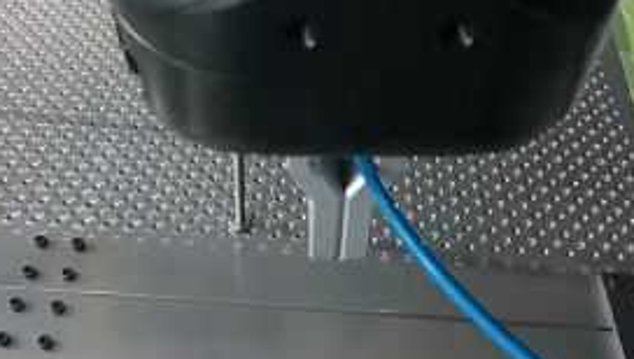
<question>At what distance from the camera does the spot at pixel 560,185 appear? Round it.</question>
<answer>64 centimetres.</answer>
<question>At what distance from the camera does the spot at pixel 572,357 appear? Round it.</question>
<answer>52 centimetres.</answer>
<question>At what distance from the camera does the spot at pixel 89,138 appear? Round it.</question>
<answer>65 centimetres.</answer>
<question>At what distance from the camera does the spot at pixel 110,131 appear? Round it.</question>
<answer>66 centimetres.</answer>
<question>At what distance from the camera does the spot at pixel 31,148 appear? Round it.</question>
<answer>64 centimetres.</answer>
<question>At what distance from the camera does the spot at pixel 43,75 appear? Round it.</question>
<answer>71 centimetres.</answer>
